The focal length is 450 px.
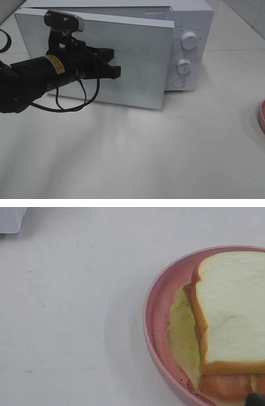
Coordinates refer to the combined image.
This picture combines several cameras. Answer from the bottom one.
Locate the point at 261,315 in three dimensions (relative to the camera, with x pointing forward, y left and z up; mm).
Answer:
(397, -113, -8)

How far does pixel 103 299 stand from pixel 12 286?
0.102 metres

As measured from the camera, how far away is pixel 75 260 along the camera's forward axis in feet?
1.684

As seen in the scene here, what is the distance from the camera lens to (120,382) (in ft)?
1.351

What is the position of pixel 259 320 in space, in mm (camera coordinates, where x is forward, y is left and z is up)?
(394, -110, -12)

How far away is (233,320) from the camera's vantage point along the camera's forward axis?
1.290ft

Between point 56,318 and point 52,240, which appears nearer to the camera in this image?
point 56,318

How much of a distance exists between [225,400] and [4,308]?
0.790 ft

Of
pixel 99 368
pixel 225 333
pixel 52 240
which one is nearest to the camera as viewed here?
pixel 225 333

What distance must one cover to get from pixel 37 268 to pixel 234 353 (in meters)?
0.246

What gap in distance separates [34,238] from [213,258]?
220 mm

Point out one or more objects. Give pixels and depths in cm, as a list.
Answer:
- pink dish (160, 348): 41.7 cm

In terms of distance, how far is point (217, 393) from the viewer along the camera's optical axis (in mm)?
383

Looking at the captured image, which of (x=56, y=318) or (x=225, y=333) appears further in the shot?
(x=56, y=318)

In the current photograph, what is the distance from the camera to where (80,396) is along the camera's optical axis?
40.0 centimetres

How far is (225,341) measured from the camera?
1.244 feet

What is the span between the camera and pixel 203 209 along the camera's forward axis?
581mm

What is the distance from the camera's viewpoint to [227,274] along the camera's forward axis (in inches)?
16.87
